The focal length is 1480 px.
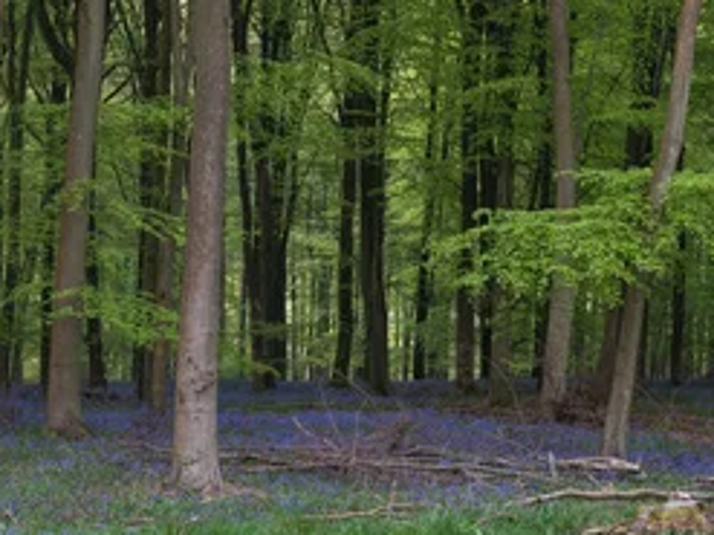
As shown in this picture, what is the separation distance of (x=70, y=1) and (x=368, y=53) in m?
7.40

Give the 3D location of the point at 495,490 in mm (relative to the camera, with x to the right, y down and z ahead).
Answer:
(1498, 2405, 15975)

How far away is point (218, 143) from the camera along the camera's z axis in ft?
53.4

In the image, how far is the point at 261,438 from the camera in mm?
21127

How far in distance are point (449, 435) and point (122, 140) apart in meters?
7.42

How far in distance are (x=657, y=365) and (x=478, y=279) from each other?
3872 cm

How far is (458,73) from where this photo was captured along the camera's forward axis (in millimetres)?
29471

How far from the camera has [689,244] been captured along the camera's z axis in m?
24.1

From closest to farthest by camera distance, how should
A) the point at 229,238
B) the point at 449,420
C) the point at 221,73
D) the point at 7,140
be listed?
1. the point at 221,73
2. the point at 449,420
3. the point at 7,140
4. the point at 229,238

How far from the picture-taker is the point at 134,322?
70.5 ft

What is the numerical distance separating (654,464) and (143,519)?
25.6 feet

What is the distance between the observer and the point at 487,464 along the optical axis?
17.5 meters

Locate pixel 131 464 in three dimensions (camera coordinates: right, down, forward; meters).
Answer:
(-2.66, 2.35, 18.26)

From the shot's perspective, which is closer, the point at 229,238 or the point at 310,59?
the point at 310,59

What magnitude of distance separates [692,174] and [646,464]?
4.37m

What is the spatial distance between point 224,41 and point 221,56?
0.20 meters

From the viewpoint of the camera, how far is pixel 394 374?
6802 centimetres

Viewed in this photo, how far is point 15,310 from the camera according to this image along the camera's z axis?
3307cm

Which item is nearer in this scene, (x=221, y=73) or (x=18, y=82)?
(x=221, y=73)

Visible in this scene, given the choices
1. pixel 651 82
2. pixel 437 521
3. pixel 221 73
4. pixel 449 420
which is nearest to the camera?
pixel 437 521

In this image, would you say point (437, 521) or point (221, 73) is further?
point (221, 73)

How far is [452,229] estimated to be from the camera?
121 feet

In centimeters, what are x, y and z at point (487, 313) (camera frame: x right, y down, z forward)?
(330, 118, 3747)
